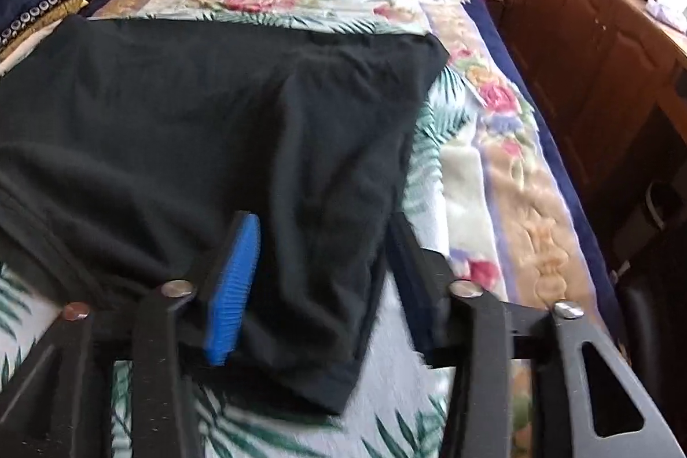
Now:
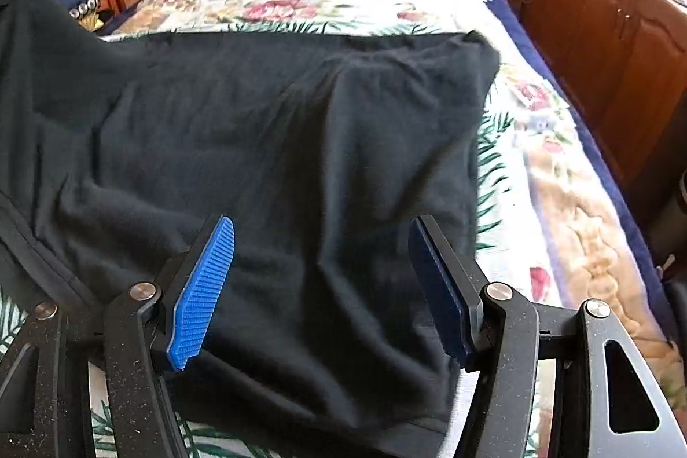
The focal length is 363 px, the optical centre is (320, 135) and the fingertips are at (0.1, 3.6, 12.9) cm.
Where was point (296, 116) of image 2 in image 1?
[252, 101]
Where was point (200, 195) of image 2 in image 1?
[163, 164]
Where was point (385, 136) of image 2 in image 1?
[327, 122]
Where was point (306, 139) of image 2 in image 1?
[258, 121]
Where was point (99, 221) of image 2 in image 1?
[72, 184]
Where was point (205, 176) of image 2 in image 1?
[169, 148]
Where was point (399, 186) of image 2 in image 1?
[334, 167]
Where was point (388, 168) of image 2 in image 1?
[327, 151]
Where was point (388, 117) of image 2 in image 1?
[331, 105]
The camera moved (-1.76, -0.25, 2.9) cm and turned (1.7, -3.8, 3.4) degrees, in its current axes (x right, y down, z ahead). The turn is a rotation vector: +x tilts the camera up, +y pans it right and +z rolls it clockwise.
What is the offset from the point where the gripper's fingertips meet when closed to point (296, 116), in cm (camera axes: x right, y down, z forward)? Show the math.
Same point in image 1: (252, 101)
Lens distortion: small
Without the rotation = (252, 101) rotated by (-1.7, 3.8, -3.4) degrees = (275, 115)
Disparity in x = 275 - 296 = -21 px
Pixels from centre = 275 - 320 = -45 px
Depth = (focal length * move right - pixels from centre * move ahead) / disparity = (363 * (-1.76) - (-45) * 2.9) / (-21) = (-638.88 - (-130.5)) / (-21) = -508.38 / (-21) = 24.2 cm
Right of the camera = (x - centre x) * depth / focal length = (296 - 320) * 24.2 / 363 = -1.6 cm
Down from the camera = (y - centre y) * depth / focal length = (116 - 135) * 24.2 / 363 = -1.3 cm
From the fingertips = (right, down, depth) - fingertips = (-1.6, -1.3, 24.2) - (0.1, 3.6, 12.9) = (-1.7, -4.9, 11.3) cm
Between the fingers? no
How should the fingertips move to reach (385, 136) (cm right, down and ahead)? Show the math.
Same point in image 1: (327, 122)
Lens distortion: small
Without the rotation = (327, 122) rotated by (-1.7, 3.8, -3.4) degrees = (351, 132)
Disparity in x = 351 - 385 = -34 px
Pixels from centre = 351 - 320 = 31 px
Depth = (focal length * move right - pixels from centre * move ahead) / disparity = (363 * (-1.76) - 31 * 2.9) / (-34) = (-638.88 - 89.9) / (-34) = -728.78 / (-34) = 21.4 cm
Right of the camera = (x - centre x) * depth / focal length = (385 - 320) * 21.4 / 363 = 3.8 cm
Down from the camera = (y - centre y) * depth / focal length = (136 - 135) * 21.4 / 363 = 0.1 cm
From the fingertips = (right, down, depth) - fingertips = (3.8, 0.1, 21.4) - (0.1, 3.6, 12.9) = (3.7, -3.5, 8.5) cm
Between the fingers? no
